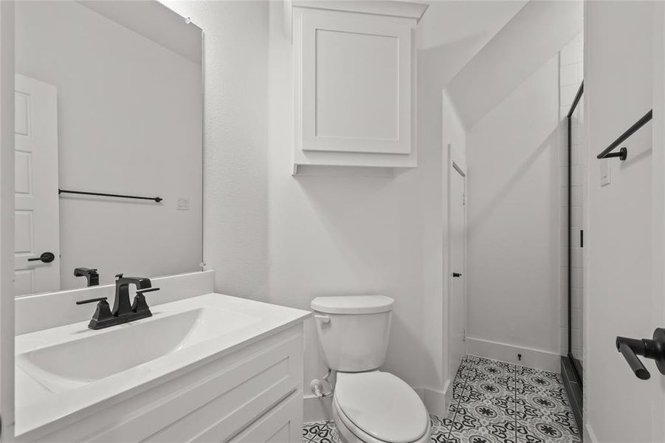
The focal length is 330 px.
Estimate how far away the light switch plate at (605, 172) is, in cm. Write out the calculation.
Opposite edges: (604, 159), (605, 186)
True span: about 9.6 cm
Apparent span = sqrt((605 - 604)^2 + (186 - 159)^2) = 27 px
Depth = focal length * true span / apparent span = 330 * 9.6 / 27 = 117.3 cm
